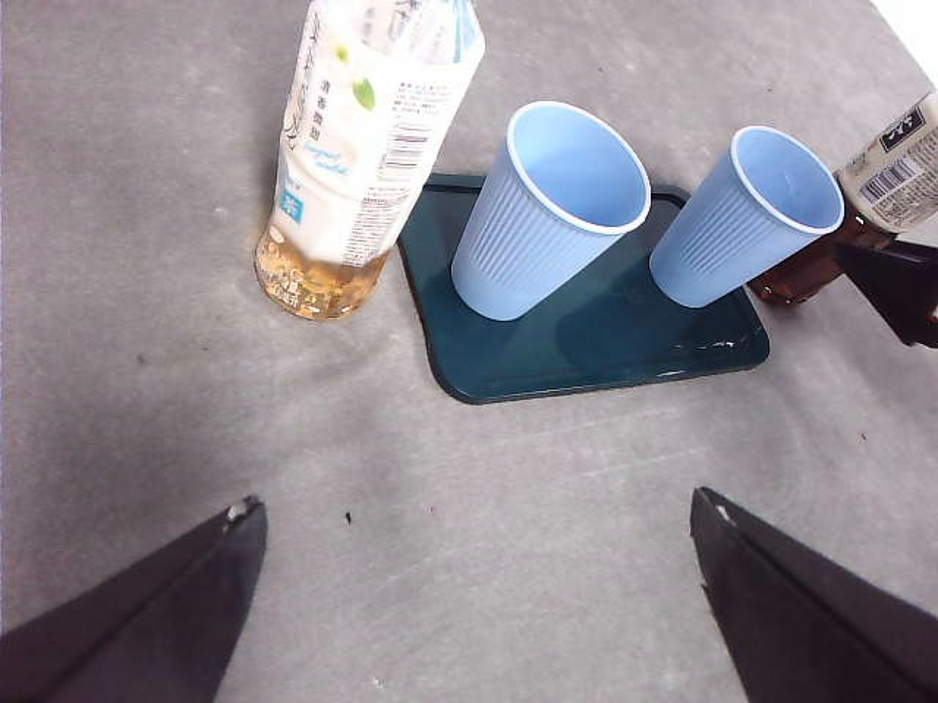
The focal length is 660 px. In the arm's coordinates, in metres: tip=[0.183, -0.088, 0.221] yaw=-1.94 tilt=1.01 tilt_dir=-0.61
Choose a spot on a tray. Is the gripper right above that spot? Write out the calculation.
Tray: pixel (588, 343)
Where the gripper would land: (312, 682)
Error right in the image ≈ 0.144 m
Error up in the image ≈ 0.199 m
Image right, in the arm's axes = (cos(yaw), sin(yaw)) = (cos(-1.94), sin(-1.94)) = (-0.361, -0.933)
Image up, in the arm's axes = (-sin(yaw), cos(yaw)) = (0.933, -0.361)
Move = error right × image right + error up × image up = 0.144 × (-0.361, -0.933) + 0.199 × (0.933, -0.361) = (0.134, -0.206) m
Target = tip + move = (0.183, -0.088) + (0.134, -0.206) = (0.317, -0.294) m
Distance to move = √(0.134² + (-0.206)²) = 0.246 m
Lined up (within 0.02 m)? 0.246 ≥ 0.02, so no
